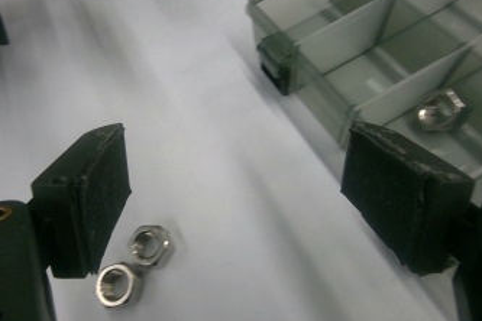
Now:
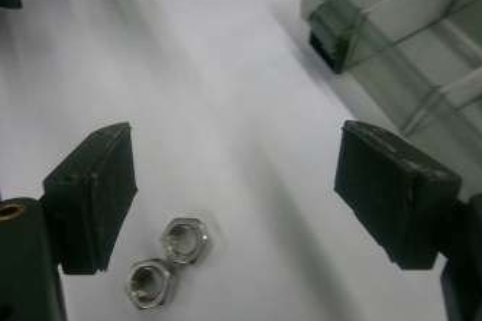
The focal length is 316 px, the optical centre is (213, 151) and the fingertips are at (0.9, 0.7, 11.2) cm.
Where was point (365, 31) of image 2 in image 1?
[300, 60]
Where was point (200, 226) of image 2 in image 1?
[162, 232]
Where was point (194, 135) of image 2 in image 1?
[162, 151]
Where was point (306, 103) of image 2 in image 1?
[259, 122]
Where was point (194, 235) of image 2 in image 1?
[157, 241]
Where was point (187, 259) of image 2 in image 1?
[150, 261]
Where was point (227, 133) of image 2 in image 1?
[192, 149]
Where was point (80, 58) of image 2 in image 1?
[63, 85]
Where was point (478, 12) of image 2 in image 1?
[404, 41]
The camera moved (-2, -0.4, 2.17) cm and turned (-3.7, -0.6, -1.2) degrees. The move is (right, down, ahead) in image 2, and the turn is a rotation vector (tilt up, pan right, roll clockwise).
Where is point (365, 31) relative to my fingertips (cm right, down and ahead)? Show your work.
In image 1: (300, 60)
Lens distortion: small
Corrected for the turn = (300, 60) rotated by (3.7, 0.6, 1.2) degrees = (308, 39)
Parallax in x = 308 − 365 = -57 px
Pixels from centre = 308 − 213 = 95 px
Depth = (focal length × move right − pixels from centre × move ahead) ÷ parallax = (316 × (-2) − 95 × 2.17) ÷ (-57) = (-632 − 206.15) ÷ (-57) = -838.15 ÷ (-57) = 14.7 cm
Right of the camera = (x − centre x) × depth ÷ focal length = (365 − 213) × 14.7 ÷ 316 = 7.1 cm
Down from the camera = (y − centre y) × depth ÷ focal length = (31 − 151) × 14.7 ÷ 316 = -5.6 cm
Offset = (right, down, depth) − fingertips = (7.1, -5.6, 14.7) − (0.9, 0.7, 11.2) = (6.2, -6.3, 3.5) cm
Would closing now pinch that exact spot? no
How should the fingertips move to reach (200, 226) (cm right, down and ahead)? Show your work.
In image 1: (162, 232)
Lens distortion: small
Corrected for the turn = (162, 232) rotated by (3.7, 0.6, 1.2) degrees = (165, 209)
Parallax in x = 165 − 200 = -35 px
Pixels from centre = 165 − 213 = -48 px
Depth = (focal length × move right − pixels from centre × move ahead) ÷ parallax = (316 × (-2) − (-48) × 2.17) ÷ (-35) = (-632 − (-104.16)) ÷ (-35) = -527.84 ÷ (-35) = 15.1 cm
Right of the camera = (x − centre x) × depth ÷ focal length = (200 − 213) × 15.1 ÷ 316 = -0.6 cm
Down from the camera = (y − centre y) × depth ÷ focal length = (226 − 151) × 15.1 ÷ 316 = 3.6 cm
Offset = (right, down, depth) − fingertips = (-0.6, 3.6, 15.1) − (0.9, 0.7, 11.2) = (-1.5, 2.9, 3.9) cm
Would closing now pinch that exact spot? no
